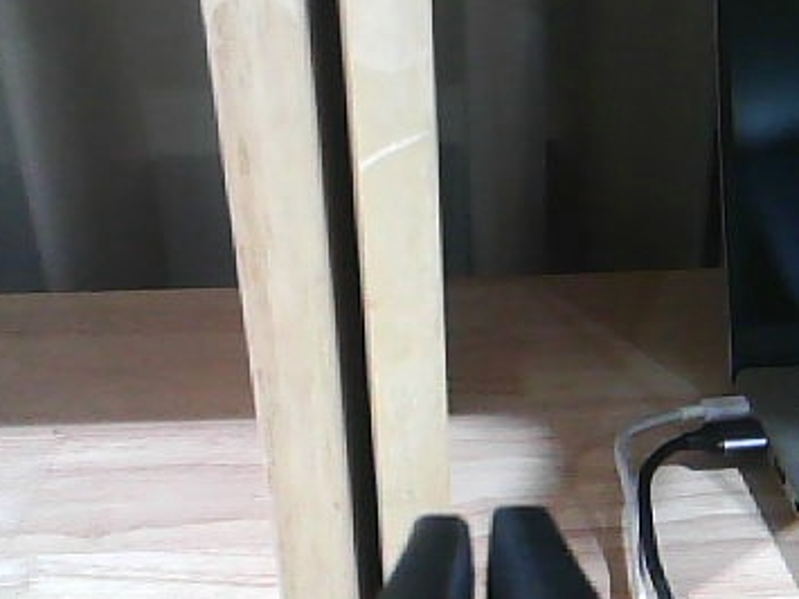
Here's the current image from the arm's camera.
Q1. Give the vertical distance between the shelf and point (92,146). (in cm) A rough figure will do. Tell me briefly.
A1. Its height is 4 centimeters.

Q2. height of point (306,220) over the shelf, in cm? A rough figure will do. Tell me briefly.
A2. Its height is 15 centimeters.

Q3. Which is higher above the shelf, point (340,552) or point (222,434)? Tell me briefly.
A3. It's point (340,552).

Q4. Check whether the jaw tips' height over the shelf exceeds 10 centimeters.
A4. Yes.

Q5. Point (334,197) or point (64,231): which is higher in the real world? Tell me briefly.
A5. Point (334,197) is higher.

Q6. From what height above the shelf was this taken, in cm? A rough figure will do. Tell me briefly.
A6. It's 24 centimeters up.

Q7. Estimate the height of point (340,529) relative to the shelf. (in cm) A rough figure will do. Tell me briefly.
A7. Its height is 8 centimeters.

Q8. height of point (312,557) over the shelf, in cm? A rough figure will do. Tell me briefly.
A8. It's 7 centimeters up.

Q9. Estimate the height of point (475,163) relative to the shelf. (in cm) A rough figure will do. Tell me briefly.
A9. Its height is 3 centimeters.

